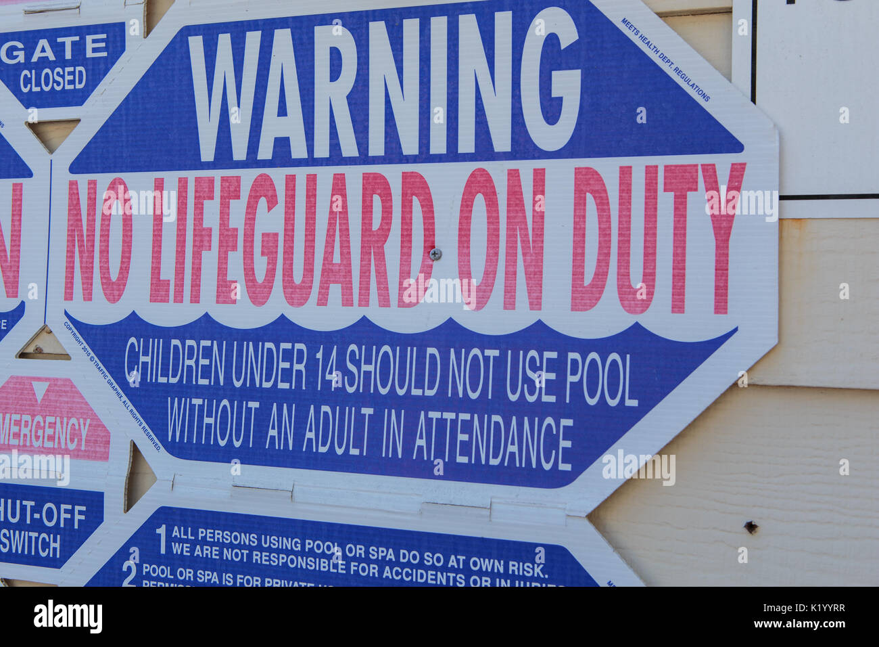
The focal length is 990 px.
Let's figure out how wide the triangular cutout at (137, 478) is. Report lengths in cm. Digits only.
2.3
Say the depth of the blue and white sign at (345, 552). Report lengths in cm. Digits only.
71.4
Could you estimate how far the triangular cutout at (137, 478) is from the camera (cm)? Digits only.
77.3
